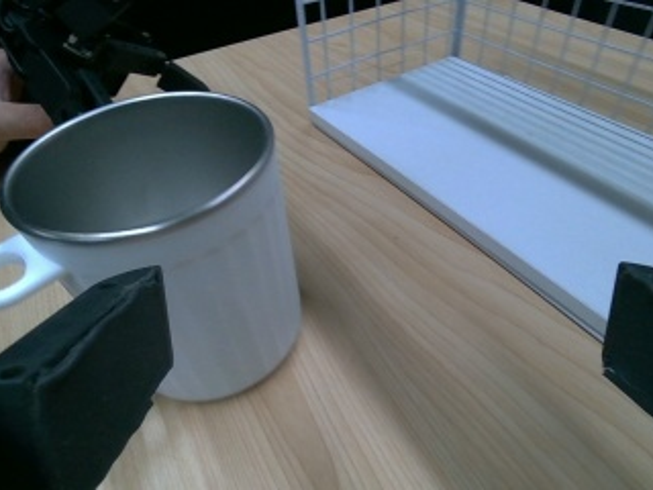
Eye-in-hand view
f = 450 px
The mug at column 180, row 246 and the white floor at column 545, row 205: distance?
206 millimetres.
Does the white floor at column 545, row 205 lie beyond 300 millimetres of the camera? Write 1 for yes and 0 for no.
0
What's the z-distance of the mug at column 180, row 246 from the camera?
132 millimetres.
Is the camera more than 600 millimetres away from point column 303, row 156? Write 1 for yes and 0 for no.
0
